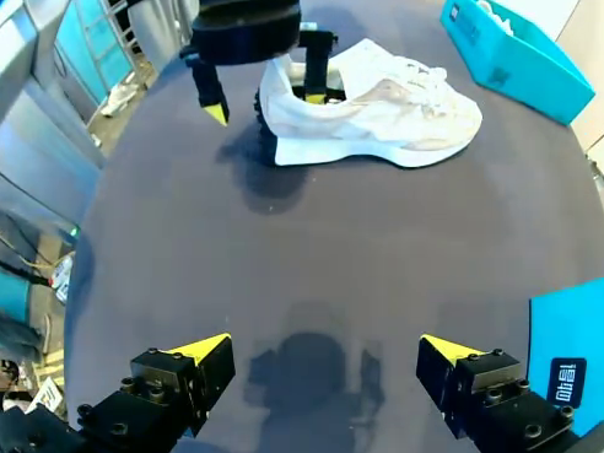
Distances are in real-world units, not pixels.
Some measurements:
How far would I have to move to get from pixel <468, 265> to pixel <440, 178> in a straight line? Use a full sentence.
Measured point to point, pixel <468, 265> and pixel <440, 178> are 11.4 cm apart.

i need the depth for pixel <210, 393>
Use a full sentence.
The distance from the camera to pixel <210, 393> is 8.0 cm.

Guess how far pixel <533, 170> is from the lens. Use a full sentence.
Relative to the camera, pixel <533, 170> sits at a depth of 29.1 cm.

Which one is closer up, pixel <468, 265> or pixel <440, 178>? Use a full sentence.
Between pixel <440, 178> and pixel <468, 265>, the nearer to the camera turns out to be pixel <468, 265>.

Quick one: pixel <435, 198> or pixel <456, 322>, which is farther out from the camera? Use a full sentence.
From the camera's viewpoint, the farther of pixel <456, 322> and pixel <435, 198> is pixel <435, 198>.

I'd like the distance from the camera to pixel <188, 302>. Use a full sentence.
The scene depth at pixel <188, 302> is 25.1 cm.

